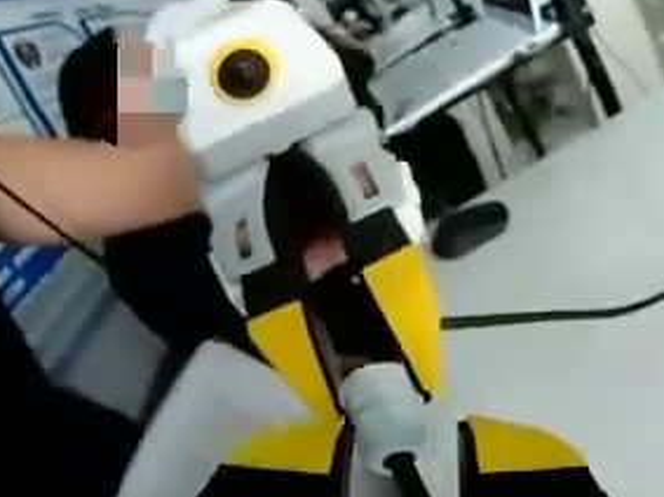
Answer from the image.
[request] What's the camera's distance to the point at (484, 266)? In centimeters, please. Number only.
[reply] 52.0
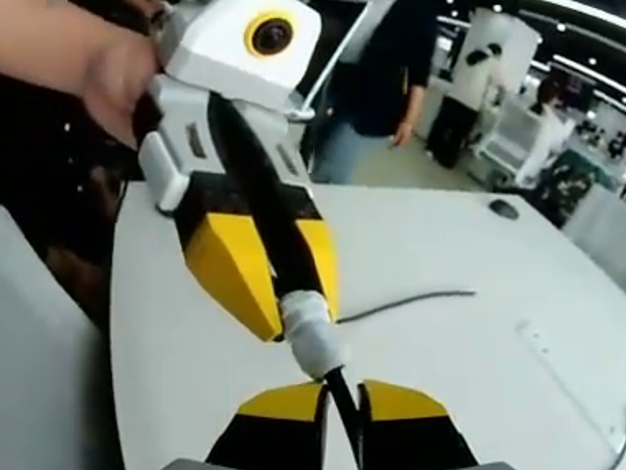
[request] What's the camera's distance to the point at (74, 432)? In centimeters, please. Number only.
[reply] 23.0
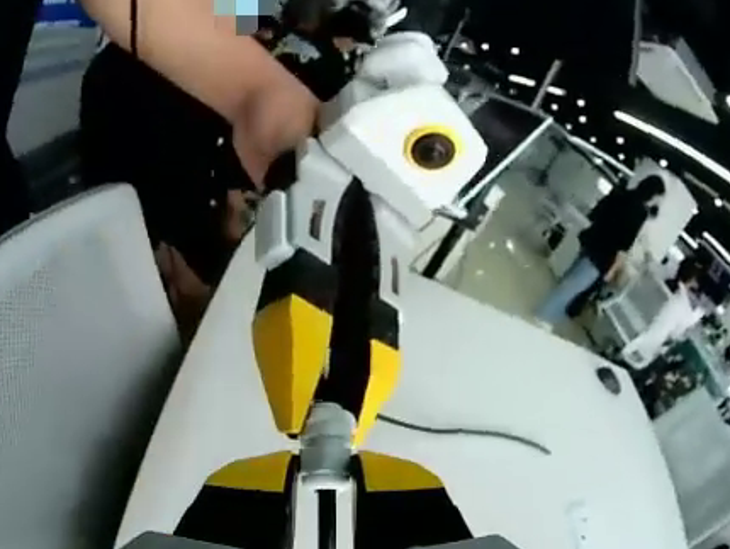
[request] What's the camera's distance to the gland @ (326, 442)? In centimeters, please. Number only.
[reply] 10.4
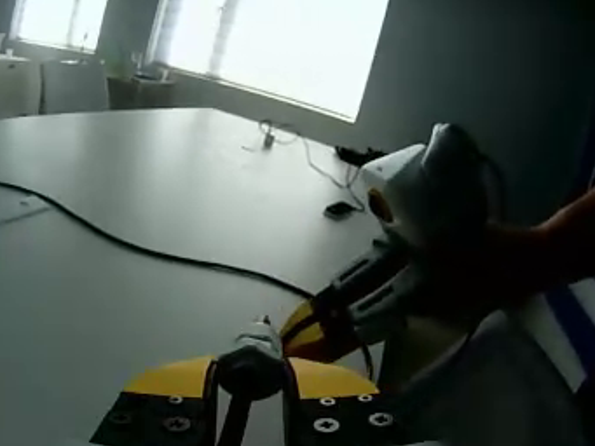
[request] What's the camera's distance to the point at (531, 405)? In centimeters, please. Number only.
[reply] 24.7
